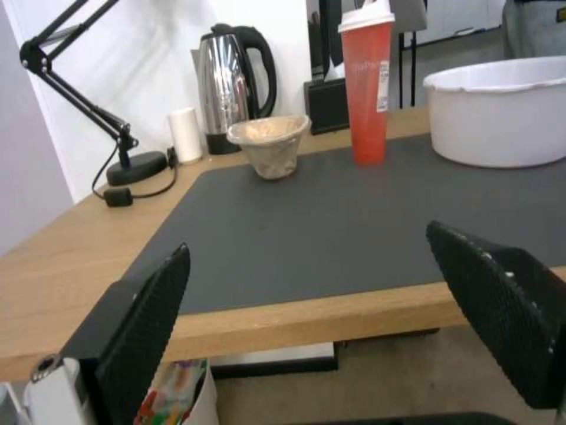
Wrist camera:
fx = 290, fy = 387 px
What depth would a depth sensor at the camera report for the beige pulp bowl seen at (270, 144)? 45.7cm
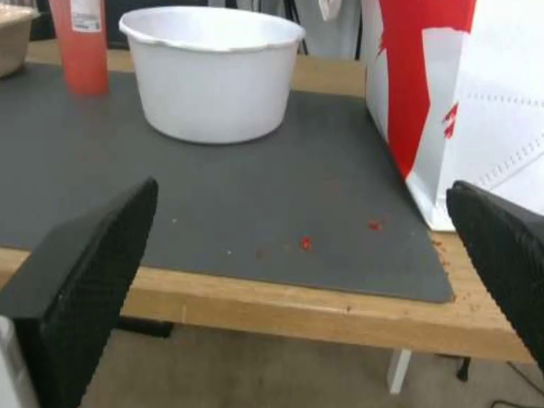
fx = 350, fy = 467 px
What depth would a depth sensor at the camera report for the takeout bag seen at (500, 69)? 25.4cm
